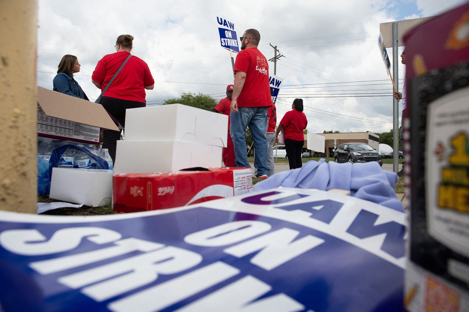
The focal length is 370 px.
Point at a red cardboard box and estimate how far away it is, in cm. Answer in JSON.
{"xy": [177, 188], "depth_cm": 110.0}
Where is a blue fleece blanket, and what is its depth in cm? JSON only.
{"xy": [341, 178], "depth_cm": 109.3}
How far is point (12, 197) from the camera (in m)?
0.787
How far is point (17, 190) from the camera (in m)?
0.796
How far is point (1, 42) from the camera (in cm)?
78.6
